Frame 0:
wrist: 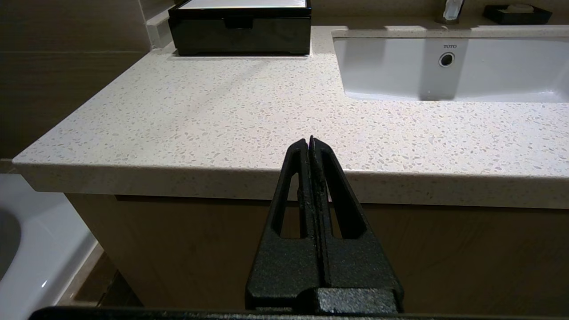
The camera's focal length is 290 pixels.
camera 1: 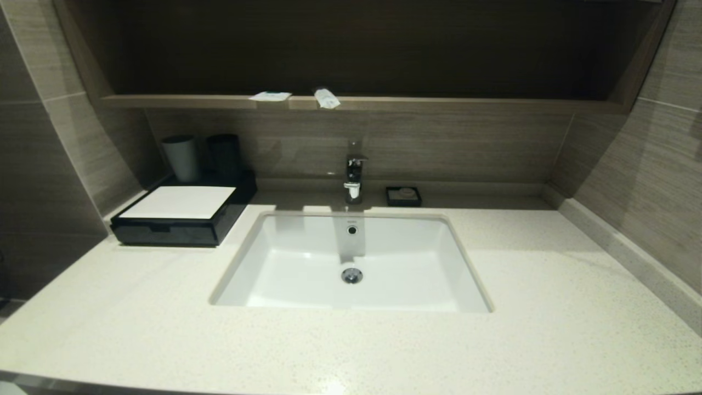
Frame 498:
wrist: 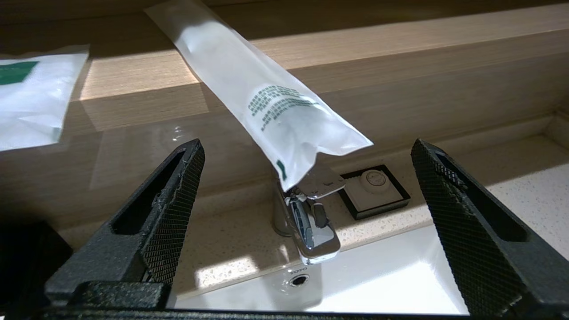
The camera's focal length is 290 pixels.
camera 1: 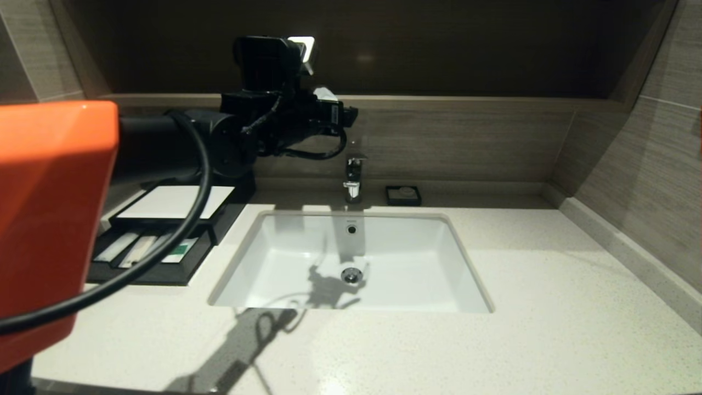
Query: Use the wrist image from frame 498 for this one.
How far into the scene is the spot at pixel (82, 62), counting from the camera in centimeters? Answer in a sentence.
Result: The camera is separated from the spot at pixel (82, 62) by 16.6 cm.
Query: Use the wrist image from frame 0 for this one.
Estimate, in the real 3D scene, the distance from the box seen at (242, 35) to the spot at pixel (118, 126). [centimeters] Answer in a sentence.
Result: The actual distance between the box seen at (242, 35) and the spot at pixel (118, 126) is close to 23.5 cm.
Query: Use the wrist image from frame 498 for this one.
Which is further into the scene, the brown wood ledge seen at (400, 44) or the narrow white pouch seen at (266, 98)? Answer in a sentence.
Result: Comparing how far the brown wood ledge seen at (400, 44) and the narrow white pouch seen at (266, 98) are from the camera, the farther is the brown wood ledge.
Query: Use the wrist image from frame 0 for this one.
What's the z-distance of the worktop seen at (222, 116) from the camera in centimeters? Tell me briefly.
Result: The worktop seen at (222, 116) sits 31.9 cm from the camera.
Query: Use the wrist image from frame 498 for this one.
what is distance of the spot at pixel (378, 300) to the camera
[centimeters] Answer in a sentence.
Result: Along the camera's viewing axis, the spot at pixel (378, 300) is 49.2 cm out.
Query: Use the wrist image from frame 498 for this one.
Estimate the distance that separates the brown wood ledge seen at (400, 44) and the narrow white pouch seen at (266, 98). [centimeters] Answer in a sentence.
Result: The actual distance between the brown wood ledge seen at (400, 44) and the narrow white pouch seen at (266, 98) is close to 16.3 cm.
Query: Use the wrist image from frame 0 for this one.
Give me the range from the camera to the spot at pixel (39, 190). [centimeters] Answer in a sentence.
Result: By my estimate, the spot at pixel (39, 190) is 28.6 cm from the camera.
